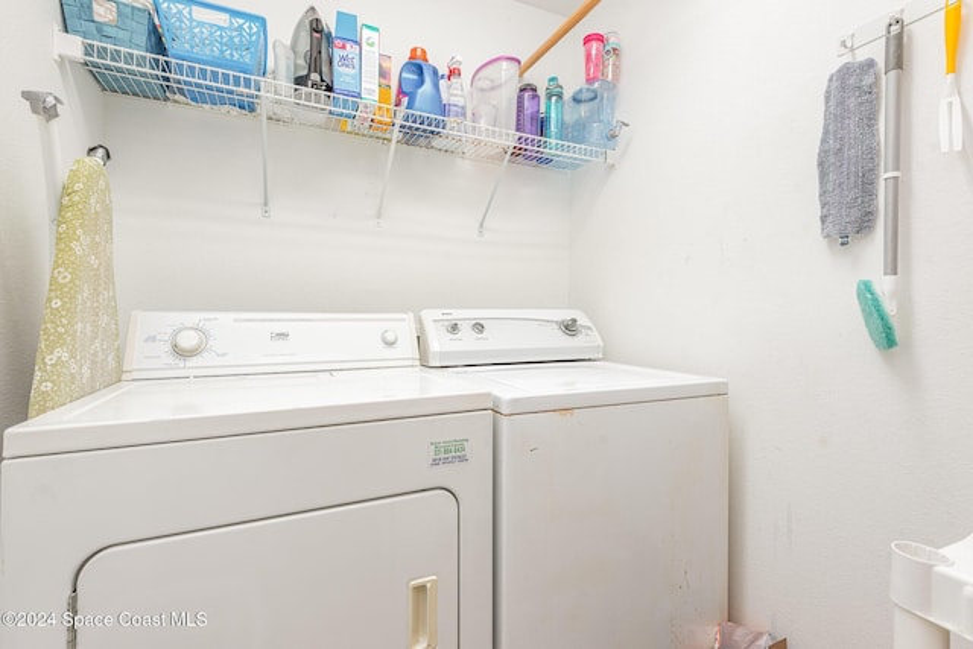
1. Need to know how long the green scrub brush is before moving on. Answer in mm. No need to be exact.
Approximately 594 millimeters
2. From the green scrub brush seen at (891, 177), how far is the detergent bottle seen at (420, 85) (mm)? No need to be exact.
Approximately 1072 millimeters
